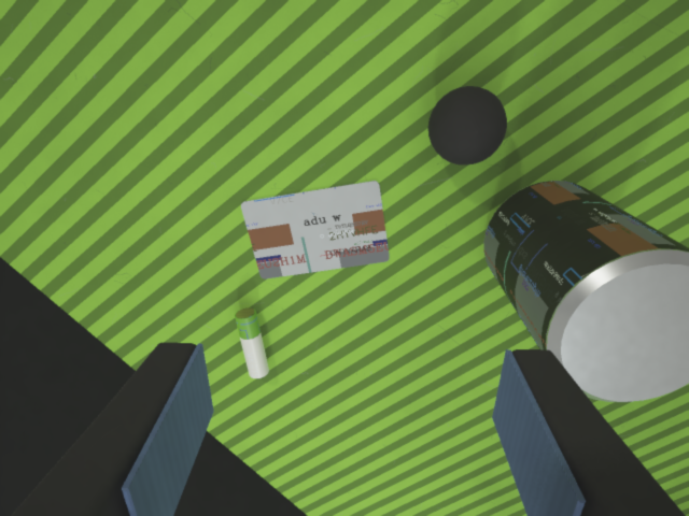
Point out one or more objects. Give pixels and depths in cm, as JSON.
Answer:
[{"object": "ball", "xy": [467, 125], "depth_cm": 21.4}, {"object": "can", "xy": [594, 289], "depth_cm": 17.0}, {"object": "card", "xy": [318, 230], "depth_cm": 28.0}, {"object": "battery", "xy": [252, 342], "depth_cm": 30.1}]

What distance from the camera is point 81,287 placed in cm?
30.2

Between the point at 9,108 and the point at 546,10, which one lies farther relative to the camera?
the point at 9,108

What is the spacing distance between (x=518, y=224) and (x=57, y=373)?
2.204ft

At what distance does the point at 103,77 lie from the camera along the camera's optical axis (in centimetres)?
24.6

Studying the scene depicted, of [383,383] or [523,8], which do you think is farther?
[383,383]

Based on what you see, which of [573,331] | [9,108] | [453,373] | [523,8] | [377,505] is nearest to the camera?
[573,331]

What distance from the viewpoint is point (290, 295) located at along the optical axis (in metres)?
0.301

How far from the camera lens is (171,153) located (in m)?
0.263

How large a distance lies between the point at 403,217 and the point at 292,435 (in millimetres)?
200

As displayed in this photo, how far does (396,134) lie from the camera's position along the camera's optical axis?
0.255 meters

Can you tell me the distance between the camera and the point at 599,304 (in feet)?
0.567

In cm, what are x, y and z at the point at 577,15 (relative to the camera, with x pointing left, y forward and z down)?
(-12.0, 22.8, -12.5)

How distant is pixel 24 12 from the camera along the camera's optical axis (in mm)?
234

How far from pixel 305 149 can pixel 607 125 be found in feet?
0.563

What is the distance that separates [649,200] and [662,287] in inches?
4.93

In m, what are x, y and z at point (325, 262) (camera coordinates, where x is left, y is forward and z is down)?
(0.012, 0.289, 0.003)

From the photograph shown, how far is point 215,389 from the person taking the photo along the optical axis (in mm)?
336
